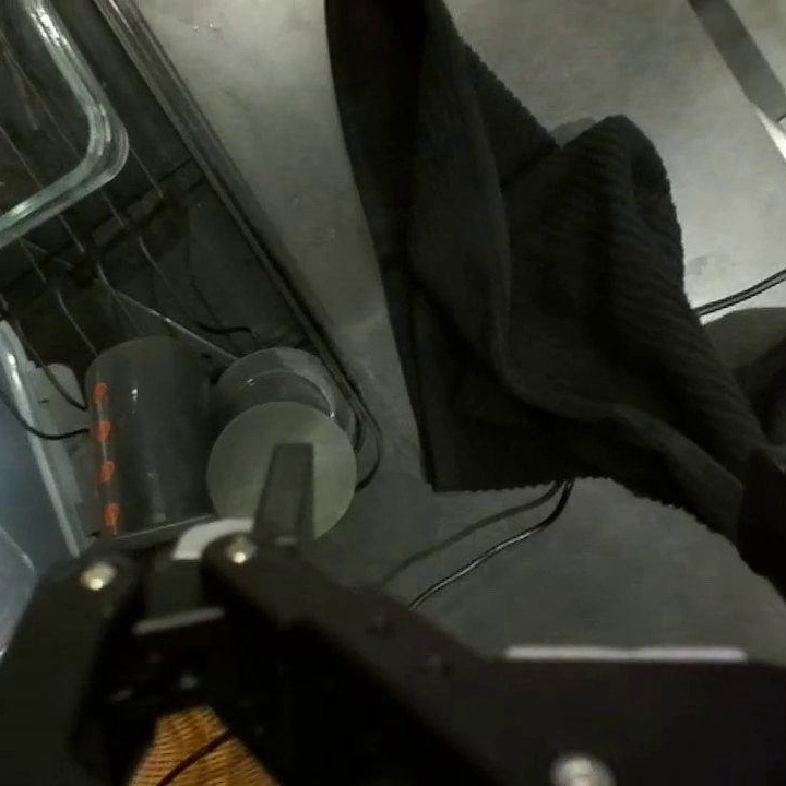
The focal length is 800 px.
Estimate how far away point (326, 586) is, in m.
0.100
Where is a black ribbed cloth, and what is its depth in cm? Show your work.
Pixel: (573, 383)
Endpoints: (477, 490), (670, 186)
Size in the image = sqrt((670 - 477)^2 + (490 - 186)^2) = 360 px
Physical size ≈ 20.4 cm
Distance = focal length * physical size / size in the image = 800 * 20.4 / 360 = 45.3 cm
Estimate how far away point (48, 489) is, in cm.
44.5
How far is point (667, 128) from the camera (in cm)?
46.4
